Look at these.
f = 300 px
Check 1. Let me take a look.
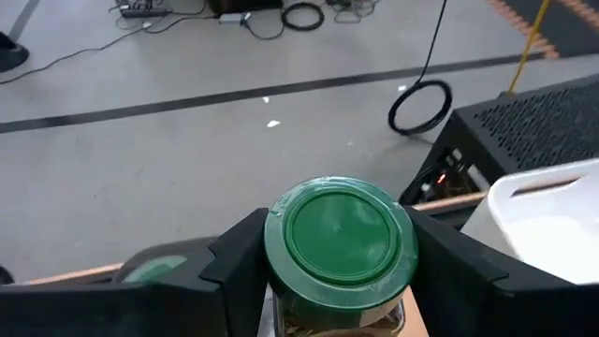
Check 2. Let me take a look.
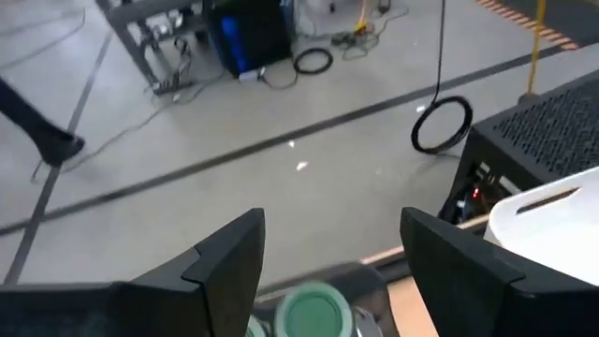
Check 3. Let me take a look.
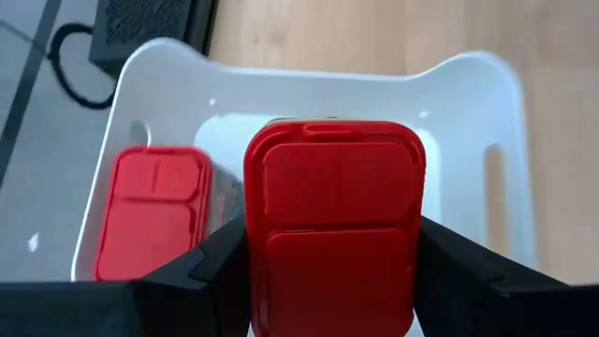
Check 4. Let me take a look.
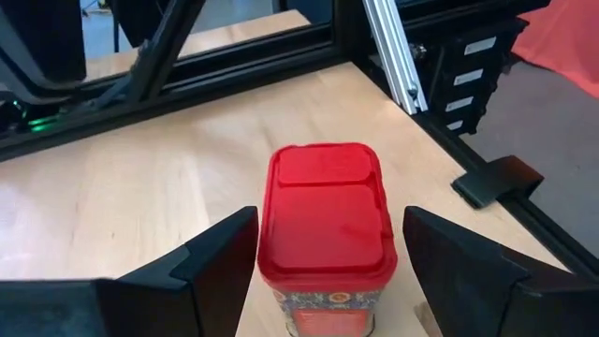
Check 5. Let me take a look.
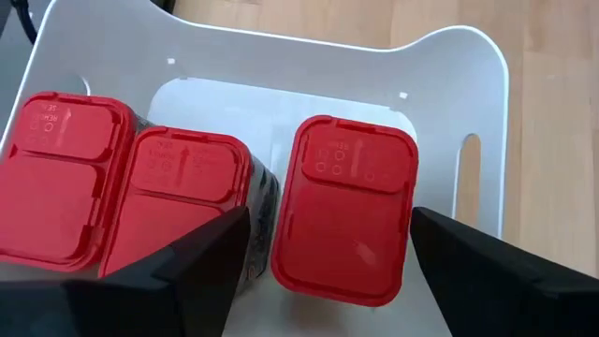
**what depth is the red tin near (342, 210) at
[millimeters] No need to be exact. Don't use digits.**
One hundred seven millimetres.

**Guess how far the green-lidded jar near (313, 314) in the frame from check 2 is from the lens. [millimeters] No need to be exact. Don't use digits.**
One hundred seventy-three millimetres.

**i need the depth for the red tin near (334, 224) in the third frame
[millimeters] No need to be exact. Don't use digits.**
Seventy-eight millimetres.

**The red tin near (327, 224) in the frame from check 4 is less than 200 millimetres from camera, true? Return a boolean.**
True

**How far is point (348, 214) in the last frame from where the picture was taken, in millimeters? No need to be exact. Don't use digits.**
One hundred seven millimetres.

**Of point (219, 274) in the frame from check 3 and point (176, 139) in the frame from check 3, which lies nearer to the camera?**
Point (219, 274) in the frame from check 3.

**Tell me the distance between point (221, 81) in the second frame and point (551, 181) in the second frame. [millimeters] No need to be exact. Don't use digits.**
Two thousand thirty-two millimetres.

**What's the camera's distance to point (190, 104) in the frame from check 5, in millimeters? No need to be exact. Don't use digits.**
One hundred ninety-nine millimetres.

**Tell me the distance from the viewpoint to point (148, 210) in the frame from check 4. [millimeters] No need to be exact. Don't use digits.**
Two hundred twenty-three millimetres.

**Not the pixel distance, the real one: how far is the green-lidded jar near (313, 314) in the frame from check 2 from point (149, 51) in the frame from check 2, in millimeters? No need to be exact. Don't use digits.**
Two thousand eight hundred thirty-five millimetres.

